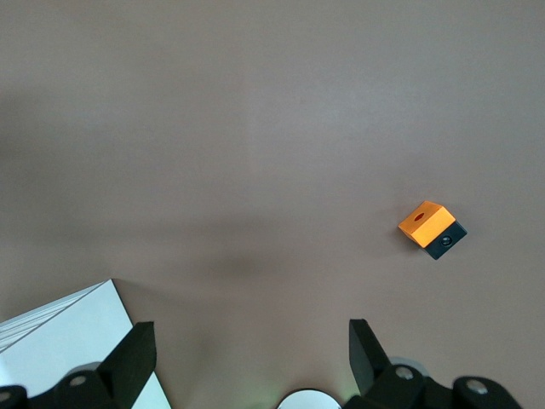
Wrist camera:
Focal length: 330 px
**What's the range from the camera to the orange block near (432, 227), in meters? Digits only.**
0.556

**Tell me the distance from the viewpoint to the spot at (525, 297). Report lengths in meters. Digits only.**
0.640

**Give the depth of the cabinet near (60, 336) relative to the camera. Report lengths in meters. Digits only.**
0.496

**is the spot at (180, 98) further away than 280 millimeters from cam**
yep

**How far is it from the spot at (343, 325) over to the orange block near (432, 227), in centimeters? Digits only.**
26.9

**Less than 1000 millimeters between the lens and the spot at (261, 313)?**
yep

